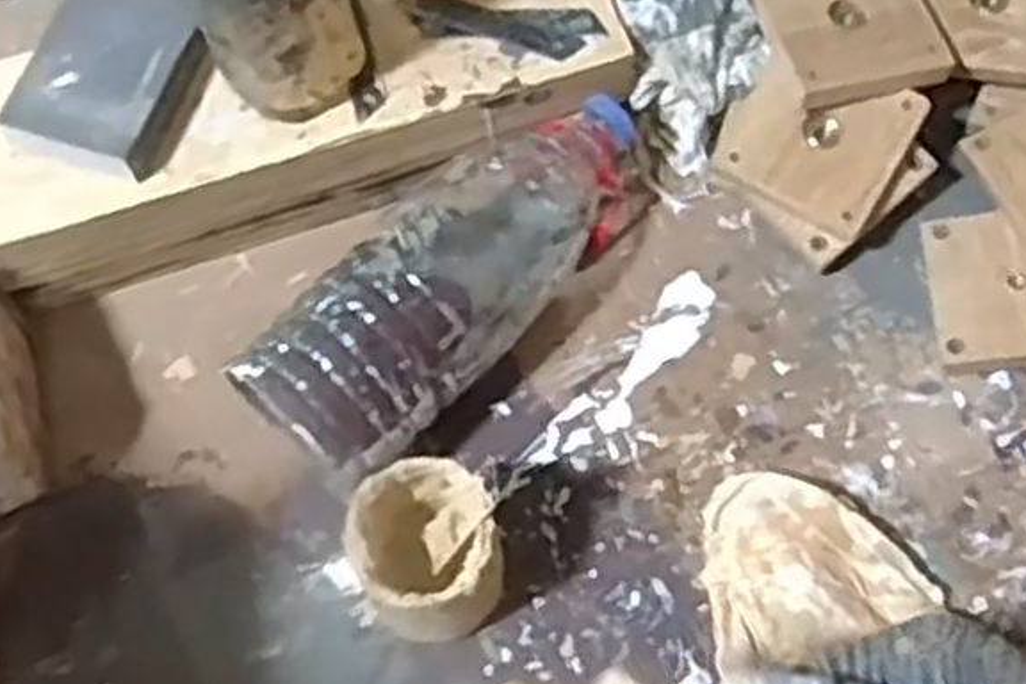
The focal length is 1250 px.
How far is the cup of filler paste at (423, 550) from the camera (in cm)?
55.4
